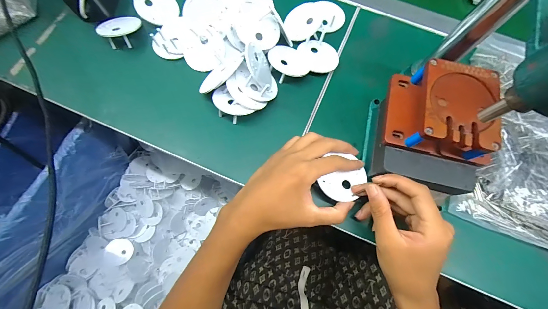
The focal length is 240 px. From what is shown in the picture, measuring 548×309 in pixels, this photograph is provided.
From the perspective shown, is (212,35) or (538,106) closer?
(538,106)

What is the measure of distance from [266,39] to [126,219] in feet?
1.83

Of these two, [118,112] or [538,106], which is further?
[118,112]

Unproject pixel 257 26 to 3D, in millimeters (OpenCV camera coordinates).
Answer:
(-24, -180, 336)

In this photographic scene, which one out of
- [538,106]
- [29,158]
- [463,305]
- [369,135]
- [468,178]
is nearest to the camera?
[538,106]

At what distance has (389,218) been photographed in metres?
0.24

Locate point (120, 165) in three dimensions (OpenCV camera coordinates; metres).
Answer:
(-0.395, 0.028, 0.619)

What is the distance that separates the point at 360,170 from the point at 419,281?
0.13m

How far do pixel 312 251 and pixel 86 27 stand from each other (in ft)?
1.80

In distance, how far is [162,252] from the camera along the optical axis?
2.069ft

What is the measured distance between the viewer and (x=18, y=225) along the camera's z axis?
0.43 meters

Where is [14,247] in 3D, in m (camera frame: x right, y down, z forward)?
(-0.487, 0.175, 0.452)

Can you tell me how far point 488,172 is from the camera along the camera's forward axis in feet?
1.00

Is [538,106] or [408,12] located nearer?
[538,106]

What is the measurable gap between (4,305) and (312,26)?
0.73 metres

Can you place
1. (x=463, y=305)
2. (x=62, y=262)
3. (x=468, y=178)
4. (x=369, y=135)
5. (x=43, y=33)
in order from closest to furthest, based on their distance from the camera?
(x=468, y=178) → (x=369, y=135) → (x=43, y=33) → (x=463, y=305) → (x=62, y=262)

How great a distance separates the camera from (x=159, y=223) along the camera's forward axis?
24.96 inches

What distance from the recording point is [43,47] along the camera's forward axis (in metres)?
0.37

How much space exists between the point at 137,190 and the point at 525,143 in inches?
29.85

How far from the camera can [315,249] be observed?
0.48 meters

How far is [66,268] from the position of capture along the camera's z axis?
1.859 ft

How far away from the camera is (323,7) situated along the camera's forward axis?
1.242ft

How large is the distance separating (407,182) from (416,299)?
0.12 m
